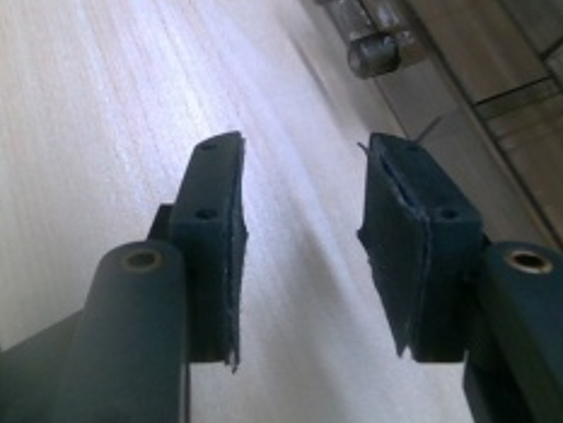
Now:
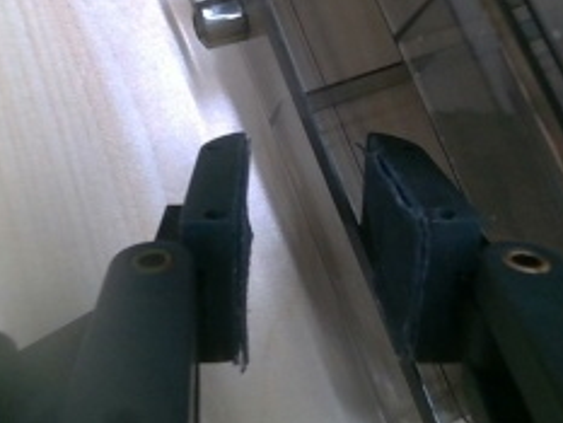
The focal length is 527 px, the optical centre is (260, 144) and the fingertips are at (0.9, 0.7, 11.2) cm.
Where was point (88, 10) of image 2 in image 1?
[235, 55]
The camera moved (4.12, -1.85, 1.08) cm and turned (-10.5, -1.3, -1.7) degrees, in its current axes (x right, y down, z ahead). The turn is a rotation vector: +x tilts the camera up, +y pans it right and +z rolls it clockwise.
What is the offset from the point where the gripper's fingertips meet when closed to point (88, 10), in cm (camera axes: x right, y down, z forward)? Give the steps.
In image 1: (235, 55)
Lens distortion: small
Corrected for the turn = (235, 55) rotated by (10.5, 1.3, 1.7) degrees = (250, -49)
Disparity in x = 250 - 88 = 162 px
Pixels from centre = 250 - 260 = -10 px
Depth = (focal length * move right - pixels from centre * move ahead) / disparity = (527 * 4.12 - (-10) * 1.08) / 162 = (2171.24 - (-10.8)) / 162 = 2182.04 / 162 = 13.5 cm
Right of the camera = (x - centre x) * depth / focal length = (88 - 260) * 13.5 / 527 = -4.4 cm
Down from the camera = (y - centre y) * depth / focal length = (10 - 144) * 13.5 / 527 = -3.4 cm
Offset = (right, down, depth) - fingertips = (-4.4, -3.4, 13.5) - (0.9, 0.7, 11.2) = (-5.3, -4.1, 2.3) cm
Between the fingers? no
